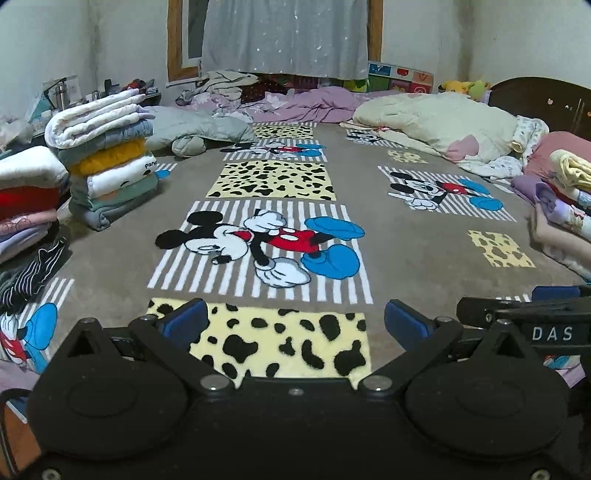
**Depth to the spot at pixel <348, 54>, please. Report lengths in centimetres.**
I'd estimate 147 cm.

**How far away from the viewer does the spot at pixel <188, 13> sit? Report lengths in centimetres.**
136 cm from the camera.

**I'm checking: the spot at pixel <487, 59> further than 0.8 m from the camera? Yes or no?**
Yes.

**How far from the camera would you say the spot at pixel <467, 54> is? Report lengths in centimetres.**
Roughly 145 cm.

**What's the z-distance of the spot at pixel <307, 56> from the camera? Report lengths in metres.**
1.52 m from the camera.

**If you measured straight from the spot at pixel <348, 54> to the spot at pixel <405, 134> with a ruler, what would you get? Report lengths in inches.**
Roughly 32 in in a straight line.

